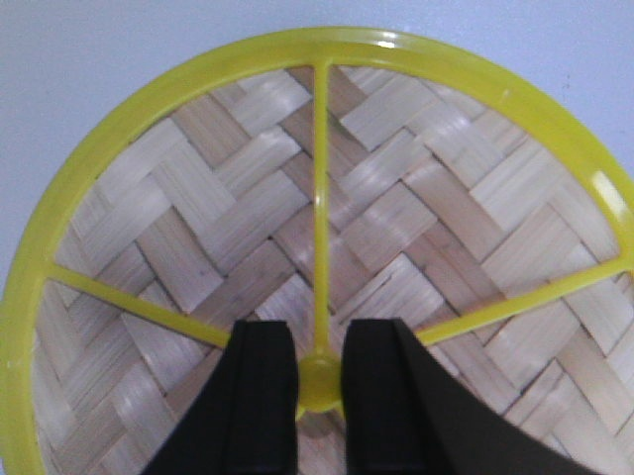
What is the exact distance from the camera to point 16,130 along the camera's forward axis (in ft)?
1.040

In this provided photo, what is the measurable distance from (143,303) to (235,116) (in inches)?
2.53

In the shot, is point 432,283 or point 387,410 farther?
point 432,283

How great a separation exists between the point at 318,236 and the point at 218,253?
0.099 ft

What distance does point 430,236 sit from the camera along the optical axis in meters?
0.143

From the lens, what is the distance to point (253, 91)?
0.520ft

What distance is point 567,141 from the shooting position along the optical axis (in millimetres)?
155

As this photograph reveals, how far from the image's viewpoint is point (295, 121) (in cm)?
15.4

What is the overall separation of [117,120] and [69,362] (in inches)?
2.99

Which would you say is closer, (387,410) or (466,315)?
(387,410)

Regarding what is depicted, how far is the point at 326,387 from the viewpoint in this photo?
12.0 cm

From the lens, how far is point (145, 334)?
142 mm

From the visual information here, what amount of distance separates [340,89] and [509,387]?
0.332 feet

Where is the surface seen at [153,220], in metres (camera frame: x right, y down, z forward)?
(-0.049, -0.002, 0.149)

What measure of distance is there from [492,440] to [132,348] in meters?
0.105

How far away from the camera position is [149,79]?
1.039 ft

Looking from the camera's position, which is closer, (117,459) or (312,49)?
(117,459)

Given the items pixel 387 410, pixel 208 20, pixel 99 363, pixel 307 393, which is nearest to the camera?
pixel 387 410

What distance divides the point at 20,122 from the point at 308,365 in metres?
0.290

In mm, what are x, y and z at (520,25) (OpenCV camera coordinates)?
(128, -125, 305)

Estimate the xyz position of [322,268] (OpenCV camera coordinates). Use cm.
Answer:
(0.3, 1.2, 14.0)

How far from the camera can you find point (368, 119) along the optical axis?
0.153 meters

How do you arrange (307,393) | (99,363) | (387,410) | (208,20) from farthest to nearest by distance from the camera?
(208,20), (99,363), (307,393), (387,410)
